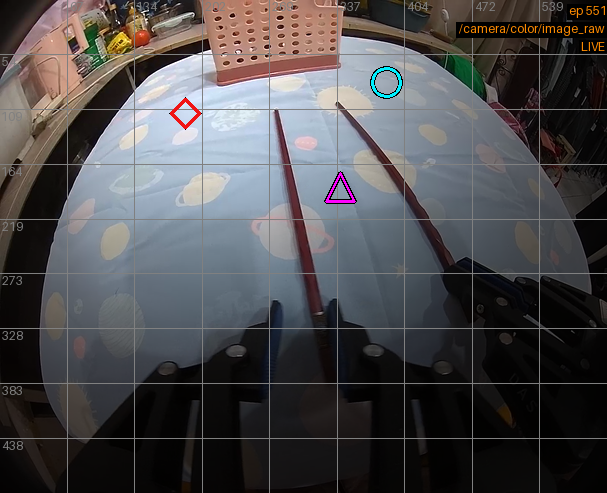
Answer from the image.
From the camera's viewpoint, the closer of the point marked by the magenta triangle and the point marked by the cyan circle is the point marked by the magenta triangle.
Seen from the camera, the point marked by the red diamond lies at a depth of 9 inches.
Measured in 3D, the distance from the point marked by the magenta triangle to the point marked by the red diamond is 8 inches.
